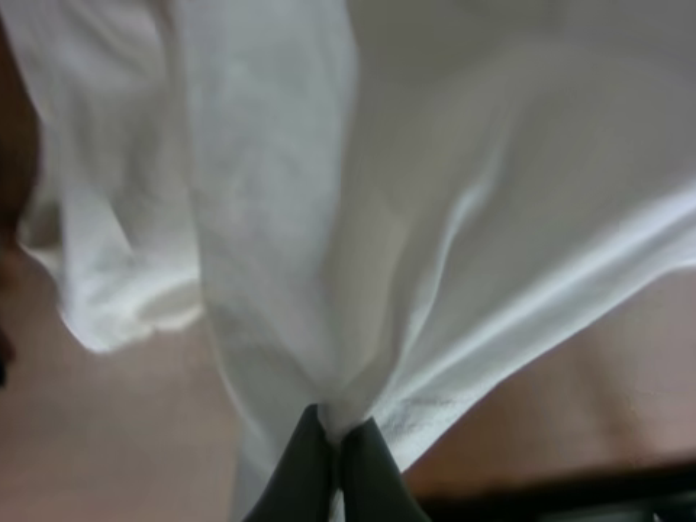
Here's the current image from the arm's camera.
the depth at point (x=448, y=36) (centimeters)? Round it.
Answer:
Roughly 17 centimeters from the viewpoint.
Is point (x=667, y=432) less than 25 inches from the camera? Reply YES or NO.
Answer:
YES
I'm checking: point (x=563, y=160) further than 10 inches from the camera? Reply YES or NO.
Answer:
NO
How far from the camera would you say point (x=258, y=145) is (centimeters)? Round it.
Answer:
It's roughly 19 centimeters from the lens.
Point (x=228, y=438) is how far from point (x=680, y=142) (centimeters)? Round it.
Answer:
Approximately 30 centimeters.
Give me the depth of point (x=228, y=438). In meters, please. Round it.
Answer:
About 0.31 meters from the camera.
